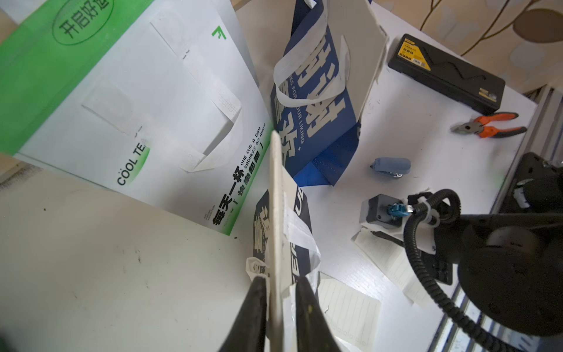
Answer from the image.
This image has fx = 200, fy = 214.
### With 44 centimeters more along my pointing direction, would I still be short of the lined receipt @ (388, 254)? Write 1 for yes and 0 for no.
0

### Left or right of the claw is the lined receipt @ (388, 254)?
Right.

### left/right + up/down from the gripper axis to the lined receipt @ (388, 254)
Right by 18.6 centimeters; down by 18.0 centimeters.

